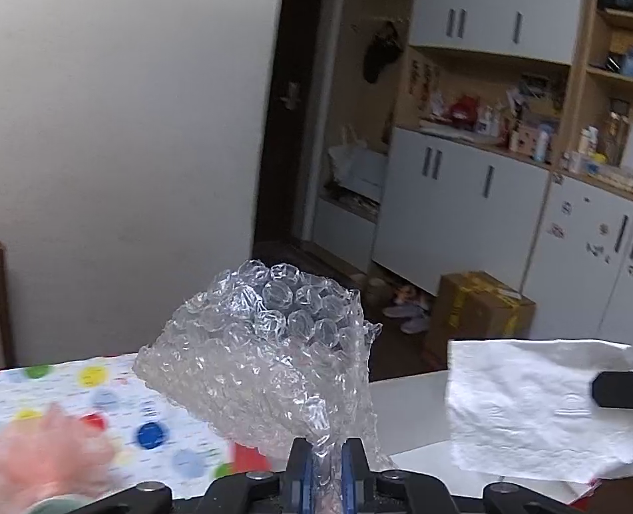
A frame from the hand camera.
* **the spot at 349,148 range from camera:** 3.17 m
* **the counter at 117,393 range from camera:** 0.57 m
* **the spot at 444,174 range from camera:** 2.38 m
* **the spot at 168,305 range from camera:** 1.42 m
